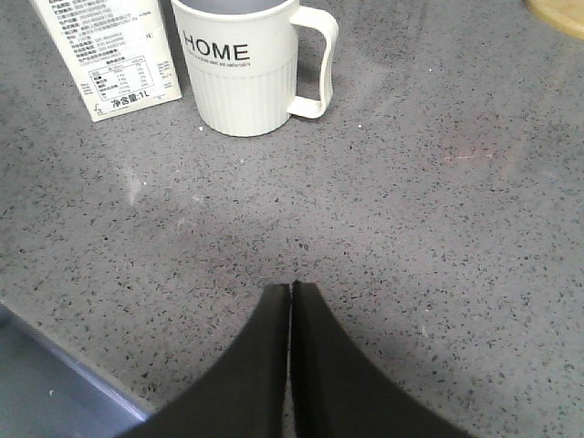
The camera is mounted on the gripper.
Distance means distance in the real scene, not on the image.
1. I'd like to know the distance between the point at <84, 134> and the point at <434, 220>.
10 inches.
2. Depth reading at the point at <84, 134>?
13 inches.
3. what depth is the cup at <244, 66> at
11 inches.
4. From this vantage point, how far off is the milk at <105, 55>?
12 inches.
